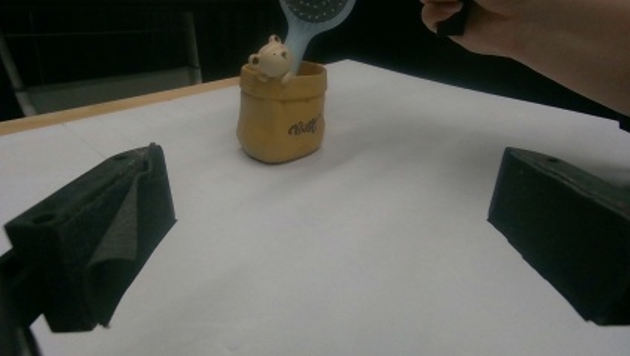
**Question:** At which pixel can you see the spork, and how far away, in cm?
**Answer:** I don't see a spork.

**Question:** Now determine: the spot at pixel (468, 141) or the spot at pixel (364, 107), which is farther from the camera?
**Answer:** The spot at pixel (364, 107).

